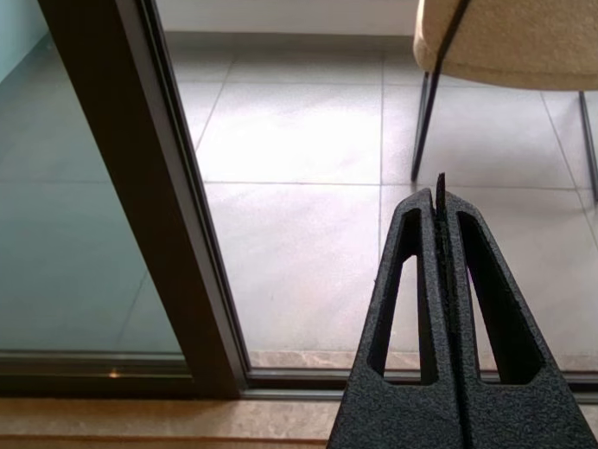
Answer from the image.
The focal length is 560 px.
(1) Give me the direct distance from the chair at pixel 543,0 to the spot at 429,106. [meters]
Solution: About 0.41 m
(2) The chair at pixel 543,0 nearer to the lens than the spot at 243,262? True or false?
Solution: True
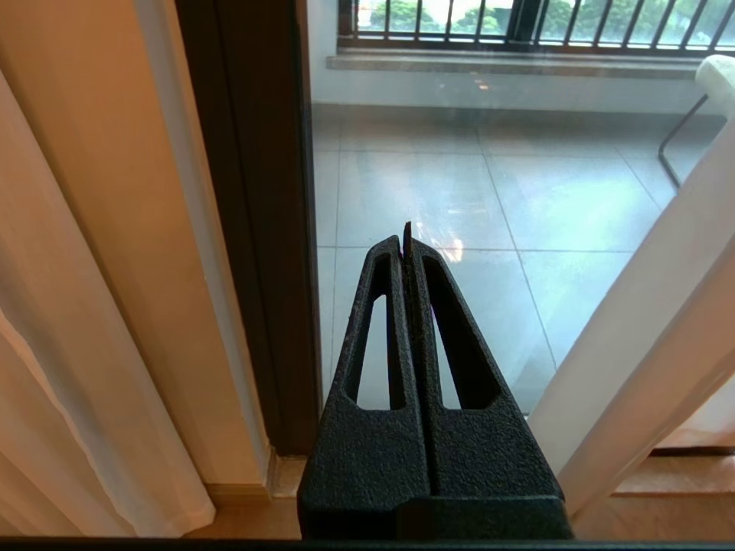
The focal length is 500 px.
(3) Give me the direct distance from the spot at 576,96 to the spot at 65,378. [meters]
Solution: About 0.70 m
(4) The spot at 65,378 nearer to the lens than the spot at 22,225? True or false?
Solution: False
